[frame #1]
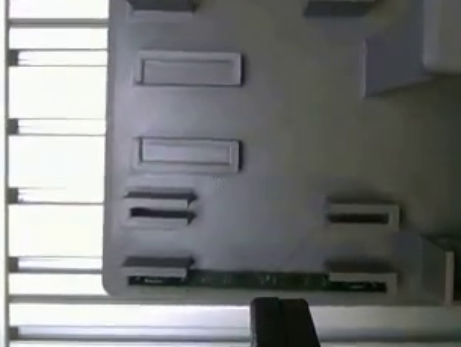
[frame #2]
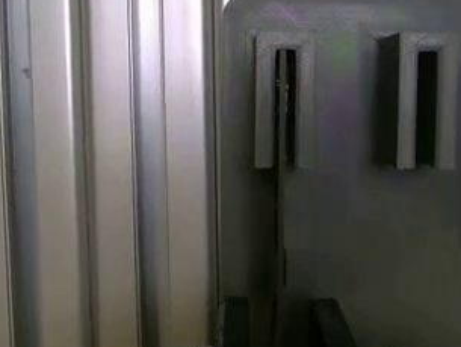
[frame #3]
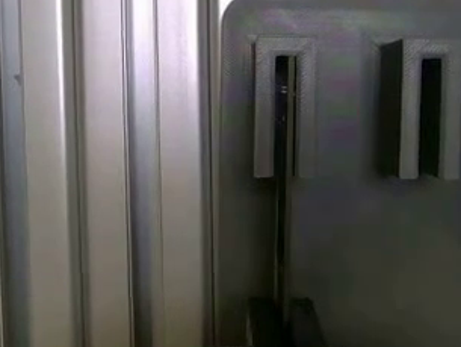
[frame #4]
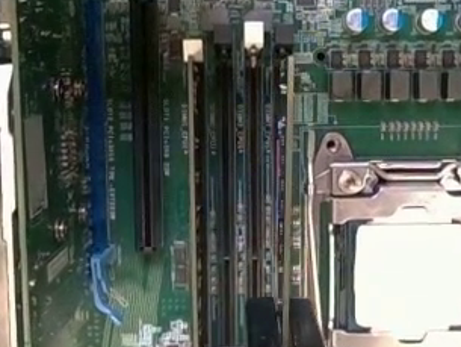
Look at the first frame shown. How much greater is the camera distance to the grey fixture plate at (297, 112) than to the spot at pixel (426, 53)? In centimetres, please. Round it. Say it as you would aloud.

Fourteen centimetres.

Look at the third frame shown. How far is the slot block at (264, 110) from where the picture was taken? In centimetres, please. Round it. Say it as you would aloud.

Fifteen centimetres.

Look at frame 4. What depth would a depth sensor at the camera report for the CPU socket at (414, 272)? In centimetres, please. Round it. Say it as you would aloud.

Twenty-two centimetres.

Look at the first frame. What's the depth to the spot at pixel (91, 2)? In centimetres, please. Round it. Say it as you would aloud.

Thirty-four centimetres.

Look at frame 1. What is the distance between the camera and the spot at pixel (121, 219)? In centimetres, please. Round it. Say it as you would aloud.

Thirty-one centimetres.

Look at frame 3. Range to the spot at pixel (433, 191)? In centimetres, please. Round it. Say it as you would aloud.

Seventeen centimetres.

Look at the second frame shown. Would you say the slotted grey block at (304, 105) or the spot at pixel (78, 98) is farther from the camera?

The spot at pixel (78, 98).

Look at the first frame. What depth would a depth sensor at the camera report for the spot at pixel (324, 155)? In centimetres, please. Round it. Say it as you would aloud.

Thirty-three centimetres.

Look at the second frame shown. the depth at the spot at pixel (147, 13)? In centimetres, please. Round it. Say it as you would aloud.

Eighteen centimetres.

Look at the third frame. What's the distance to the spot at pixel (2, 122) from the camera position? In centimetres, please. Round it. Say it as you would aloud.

Eighteen centimetres.

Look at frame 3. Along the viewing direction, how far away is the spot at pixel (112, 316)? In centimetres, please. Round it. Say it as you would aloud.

Eighteen centimetres.

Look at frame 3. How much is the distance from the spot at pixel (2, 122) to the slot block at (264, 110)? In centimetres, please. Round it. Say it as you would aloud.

Eight centimetres.

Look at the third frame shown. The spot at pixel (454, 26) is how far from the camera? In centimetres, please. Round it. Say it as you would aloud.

Sixteen centimetres.

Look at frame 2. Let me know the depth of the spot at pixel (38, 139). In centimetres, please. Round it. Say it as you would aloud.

Eighteen centimetres.

